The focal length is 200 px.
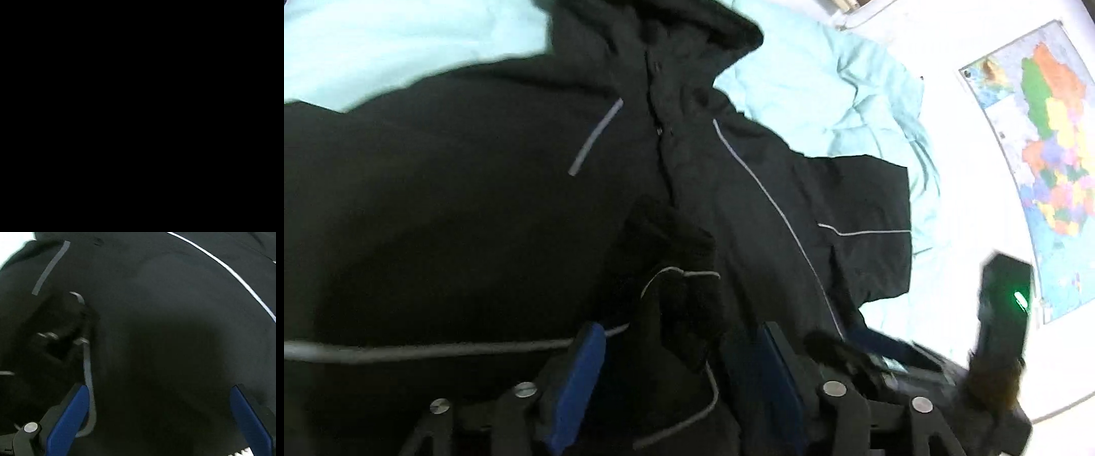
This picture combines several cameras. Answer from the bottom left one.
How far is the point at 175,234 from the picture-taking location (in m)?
0.23

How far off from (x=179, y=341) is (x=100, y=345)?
0.263 ft

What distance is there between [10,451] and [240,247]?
295 millimetres

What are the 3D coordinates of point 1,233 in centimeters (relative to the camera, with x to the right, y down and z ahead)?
(-36.4, -27.3, 37.7)

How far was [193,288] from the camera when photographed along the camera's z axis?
206 millimetres

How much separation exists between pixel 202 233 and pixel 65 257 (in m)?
0.19

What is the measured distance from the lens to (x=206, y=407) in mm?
173

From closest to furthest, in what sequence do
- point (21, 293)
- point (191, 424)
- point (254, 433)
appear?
point (254, 433) < point (191, 424) < point (21, 293)

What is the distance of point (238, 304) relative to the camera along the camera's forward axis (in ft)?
0.64

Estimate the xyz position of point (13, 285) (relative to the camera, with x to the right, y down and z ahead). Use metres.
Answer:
(-0.194, -0.084, 0.260)

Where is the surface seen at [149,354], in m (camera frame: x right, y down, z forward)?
(0.011, 0.010, 0.198)

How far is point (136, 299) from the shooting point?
21.6 cm

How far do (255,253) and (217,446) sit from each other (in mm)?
233

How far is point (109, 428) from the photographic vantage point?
0.591ft

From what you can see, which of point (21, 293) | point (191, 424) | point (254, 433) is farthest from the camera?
point (21, 293)

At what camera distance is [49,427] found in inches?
3.23

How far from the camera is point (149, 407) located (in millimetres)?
182

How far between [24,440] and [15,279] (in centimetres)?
27.6

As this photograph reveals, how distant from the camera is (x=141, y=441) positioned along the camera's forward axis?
171 mm

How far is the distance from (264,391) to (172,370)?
0.311 feet

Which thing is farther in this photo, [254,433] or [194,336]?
[194,336]

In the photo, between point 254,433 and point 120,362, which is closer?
point 254,433

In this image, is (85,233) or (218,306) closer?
(218,306)
